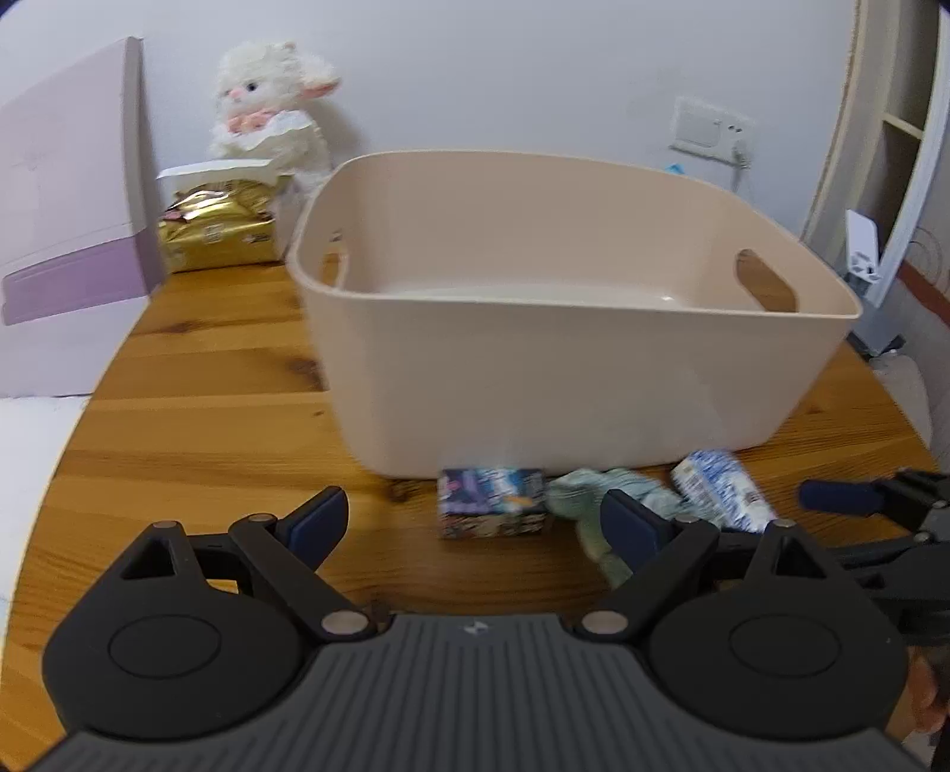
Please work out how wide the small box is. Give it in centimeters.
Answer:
3.3
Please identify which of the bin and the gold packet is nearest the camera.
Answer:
bin
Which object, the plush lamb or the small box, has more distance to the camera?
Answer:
plush lamb
